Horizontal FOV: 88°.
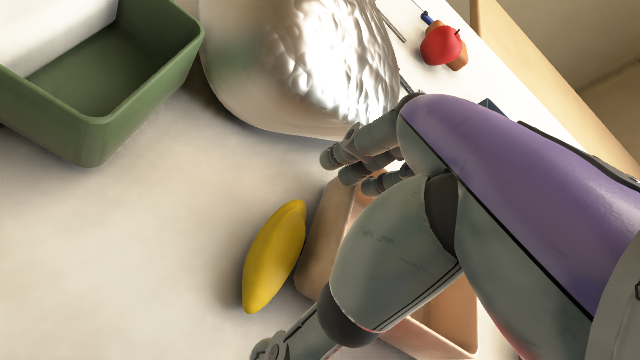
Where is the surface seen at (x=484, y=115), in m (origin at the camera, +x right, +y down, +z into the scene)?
(0.045, -0.018, 0.090)

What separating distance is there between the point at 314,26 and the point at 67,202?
0.579 ft

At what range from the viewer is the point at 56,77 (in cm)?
18.8

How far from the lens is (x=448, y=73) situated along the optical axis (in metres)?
0.540

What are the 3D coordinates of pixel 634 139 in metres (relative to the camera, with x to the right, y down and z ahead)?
(1.912, -0.246, 2.020)

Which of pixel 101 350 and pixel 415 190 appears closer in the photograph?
pixel 415 190

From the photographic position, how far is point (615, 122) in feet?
7.166

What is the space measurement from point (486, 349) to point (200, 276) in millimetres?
273

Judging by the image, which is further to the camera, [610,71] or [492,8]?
[610,71]

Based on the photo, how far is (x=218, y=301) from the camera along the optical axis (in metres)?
0.191

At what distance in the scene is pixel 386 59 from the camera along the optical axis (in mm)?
285

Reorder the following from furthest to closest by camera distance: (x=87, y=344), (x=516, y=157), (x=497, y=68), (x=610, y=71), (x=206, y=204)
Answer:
(x=610, y=71) → (x=497, y=68) → (x=206, y=204) → (x=87, y=344) → (x=516, y=157)

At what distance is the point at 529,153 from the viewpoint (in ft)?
0.229

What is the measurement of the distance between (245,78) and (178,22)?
52 mm

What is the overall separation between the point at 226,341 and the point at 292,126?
14.7cm

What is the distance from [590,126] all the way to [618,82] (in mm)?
1354

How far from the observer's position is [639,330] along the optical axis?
0.040 meters

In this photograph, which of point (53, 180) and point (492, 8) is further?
point (492, 8)

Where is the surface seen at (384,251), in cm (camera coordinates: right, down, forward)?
(1.6, 1.8, 8.3)

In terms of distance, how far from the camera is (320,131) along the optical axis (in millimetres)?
258

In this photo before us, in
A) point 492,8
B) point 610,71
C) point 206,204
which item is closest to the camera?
point 206,204

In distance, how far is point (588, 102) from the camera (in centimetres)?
244.9

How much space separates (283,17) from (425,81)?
0.320 metres
